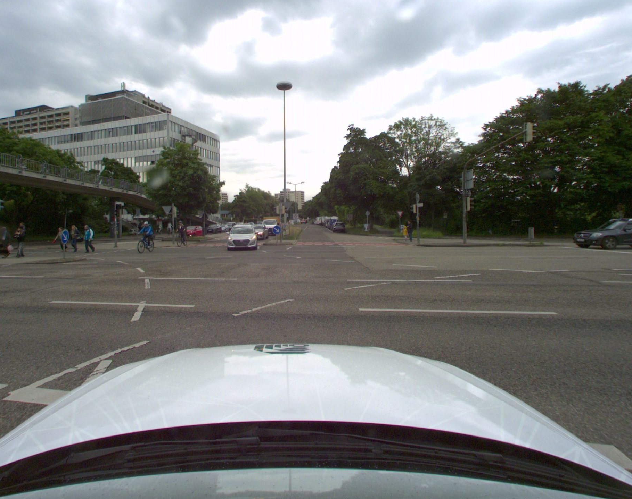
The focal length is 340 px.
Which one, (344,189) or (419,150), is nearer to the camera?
(419,150)

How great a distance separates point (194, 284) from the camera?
770 cm

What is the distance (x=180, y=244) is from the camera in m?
25.1

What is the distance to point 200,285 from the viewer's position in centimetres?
749

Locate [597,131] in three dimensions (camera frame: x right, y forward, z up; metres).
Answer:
(22.67, 29.74, 9.66)

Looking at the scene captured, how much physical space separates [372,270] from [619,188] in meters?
29.4

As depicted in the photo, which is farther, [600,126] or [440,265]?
[600,126]

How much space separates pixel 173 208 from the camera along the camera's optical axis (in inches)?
1017

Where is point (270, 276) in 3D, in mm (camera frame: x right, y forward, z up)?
(-1258, 8903, -692)

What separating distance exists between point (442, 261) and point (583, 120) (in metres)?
29.0

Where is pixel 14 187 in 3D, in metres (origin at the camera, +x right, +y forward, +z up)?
(-27.47, 27.21, 5.47)

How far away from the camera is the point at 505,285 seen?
8.00m

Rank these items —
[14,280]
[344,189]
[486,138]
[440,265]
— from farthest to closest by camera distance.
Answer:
[344,189]
[486,138]
[440,265]
[14,280]

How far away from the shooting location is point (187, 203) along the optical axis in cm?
2893

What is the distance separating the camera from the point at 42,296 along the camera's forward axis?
6.16m

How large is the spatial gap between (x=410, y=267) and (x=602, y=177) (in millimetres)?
28028

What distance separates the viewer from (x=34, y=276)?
352 inches

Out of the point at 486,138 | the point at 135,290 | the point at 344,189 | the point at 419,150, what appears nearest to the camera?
the point at 135,290

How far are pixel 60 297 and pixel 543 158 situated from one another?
3474cm

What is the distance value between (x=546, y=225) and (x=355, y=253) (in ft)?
91.0

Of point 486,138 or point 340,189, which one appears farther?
point 340,189

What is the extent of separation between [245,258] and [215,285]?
6.20 m

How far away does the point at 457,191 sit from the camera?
39975 millimetres
